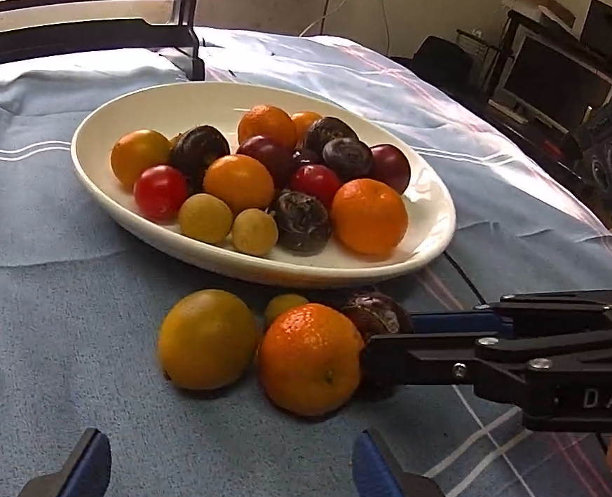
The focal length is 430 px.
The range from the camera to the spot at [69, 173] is 10 in.
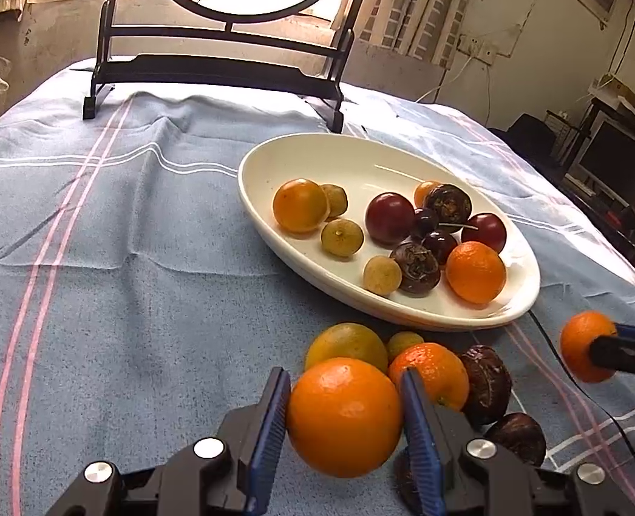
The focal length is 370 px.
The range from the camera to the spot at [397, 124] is 25 in.
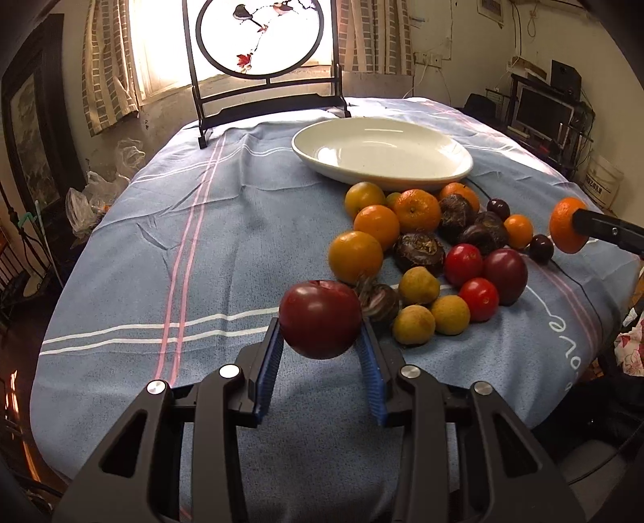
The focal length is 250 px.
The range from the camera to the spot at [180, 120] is 39 in.
